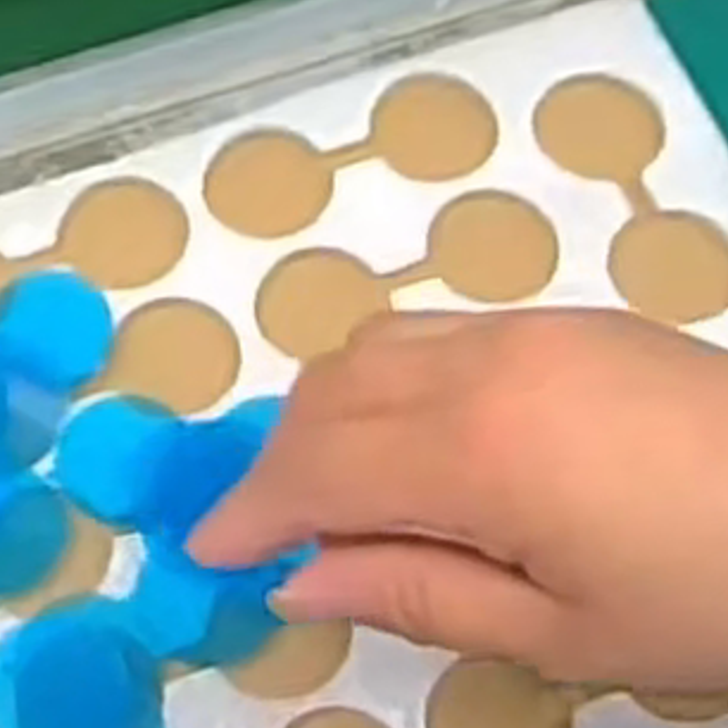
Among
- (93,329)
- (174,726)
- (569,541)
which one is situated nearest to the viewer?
(569,541)

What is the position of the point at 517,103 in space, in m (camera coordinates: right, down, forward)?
(0.042, -0.071, 0.474)

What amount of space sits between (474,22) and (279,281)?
12.4 centimetres

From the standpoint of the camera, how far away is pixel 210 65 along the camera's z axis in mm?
519

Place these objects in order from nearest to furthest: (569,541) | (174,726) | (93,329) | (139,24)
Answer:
(569,541) < (174,726) < (93,329) < (139,24)

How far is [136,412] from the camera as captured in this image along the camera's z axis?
427mm

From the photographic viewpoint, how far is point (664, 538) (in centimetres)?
27.7

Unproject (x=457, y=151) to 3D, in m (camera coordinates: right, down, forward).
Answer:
(0.025, -0.057, 0.466)

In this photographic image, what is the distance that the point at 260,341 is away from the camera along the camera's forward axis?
0.439 meters

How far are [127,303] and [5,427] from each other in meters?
0.046

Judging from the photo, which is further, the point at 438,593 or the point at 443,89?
the point at 443,89

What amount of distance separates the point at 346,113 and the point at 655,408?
0.691 ft

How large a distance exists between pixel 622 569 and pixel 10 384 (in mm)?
204

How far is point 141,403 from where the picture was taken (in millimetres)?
428

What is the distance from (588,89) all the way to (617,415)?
0.214m

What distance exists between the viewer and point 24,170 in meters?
0.497

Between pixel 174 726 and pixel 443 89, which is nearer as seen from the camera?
pixel 174 726

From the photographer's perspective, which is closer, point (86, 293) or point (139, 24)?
point (86, 293)

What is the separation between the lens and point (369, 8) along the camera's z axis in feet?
1.730

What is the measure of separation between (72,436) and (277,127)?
0.351 feet

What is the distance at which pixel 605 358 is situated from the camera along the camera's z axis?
0.945 ft

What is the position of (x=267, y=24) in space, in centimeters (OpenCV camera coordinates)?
(-3.0, -10.2, 52.5)

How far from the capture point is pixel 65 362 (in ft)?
1.425
